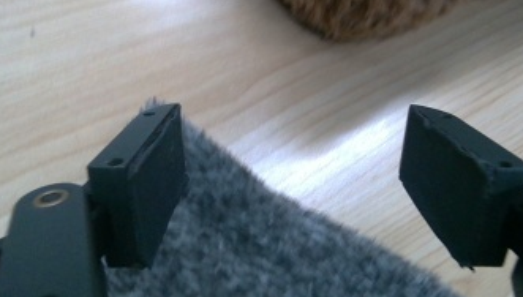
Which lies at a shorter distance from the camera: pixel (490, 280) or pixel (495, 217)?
Pretty sure it's pixel (495, 217).

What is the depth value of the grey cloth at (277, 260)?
4.9 inches, roughly.

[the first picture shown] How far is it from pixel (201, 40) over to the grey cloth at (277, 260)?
4.9 inches or so.

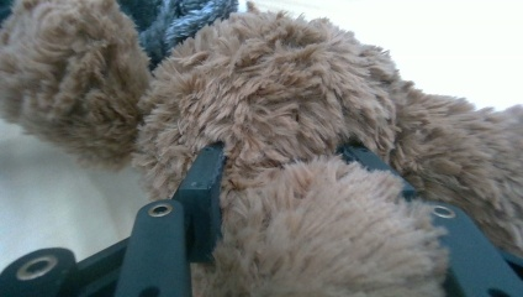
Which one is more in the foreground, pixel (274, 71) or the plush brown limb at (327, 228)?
Pretty sure it's the plush brown limb at (327, 228).

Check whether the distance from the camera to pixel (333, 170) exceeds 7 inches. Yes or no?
No

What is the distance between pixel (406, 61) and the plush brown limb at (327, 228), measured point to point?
Somewhere around 10.7 inches.

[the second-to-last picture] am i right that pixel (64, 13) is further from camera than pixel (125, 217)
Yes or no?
Yes

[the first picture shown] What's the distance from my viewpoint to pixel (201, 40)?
I'd estimate 7.4 inches.

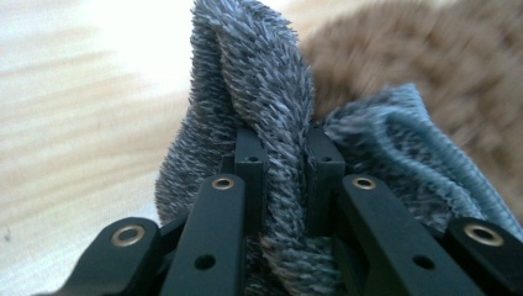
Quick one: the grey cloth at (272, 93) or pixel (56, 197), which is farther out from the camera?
Pixel (56, 197) is further away.

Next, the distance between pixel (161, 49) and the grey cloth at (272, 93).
Looks like 7.0 inches.

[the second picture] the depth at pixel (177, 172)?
Its depth is about 3.9 inches.

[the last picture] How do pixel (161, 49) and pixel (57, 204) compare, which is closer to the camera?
Pixel (57, 204), it seems.

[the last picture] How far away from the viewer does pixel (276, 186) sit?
It's roughly 3.5 inches from the lens.

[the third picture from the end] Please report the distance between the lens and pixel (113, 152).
Pixel (113, 152) sits about 3.0 inches away.

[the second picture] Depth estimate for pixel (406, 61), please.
Roughly 10.9 inches from the viewpoint.

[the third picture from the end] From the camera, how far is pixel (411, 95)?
Looks like 7.2 inches.

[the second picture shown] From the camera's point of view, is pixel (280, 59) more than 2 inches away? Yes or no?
Yes

